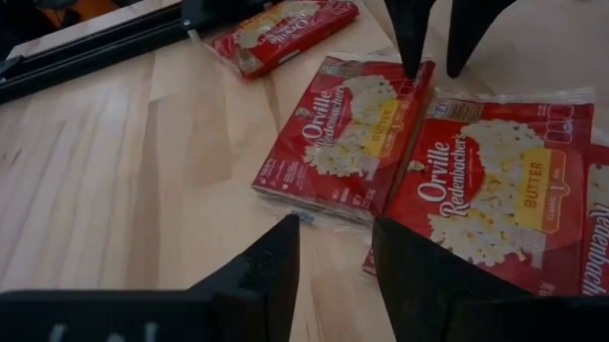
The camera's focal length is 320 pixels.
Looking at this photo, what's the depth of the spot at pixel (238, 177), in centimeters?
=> 27 centimeters
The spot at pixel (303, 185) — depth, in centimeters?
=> 23 centimeters
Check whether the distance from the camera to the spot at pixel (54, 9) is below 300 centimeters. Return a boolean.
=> true
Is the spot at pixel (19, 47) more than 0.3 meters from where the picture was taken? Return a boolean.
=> true
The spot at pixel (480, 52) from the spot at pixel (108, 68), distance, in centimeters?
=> 45 centimeters
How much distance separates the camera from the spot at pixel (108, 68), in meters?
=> 0.44 meters
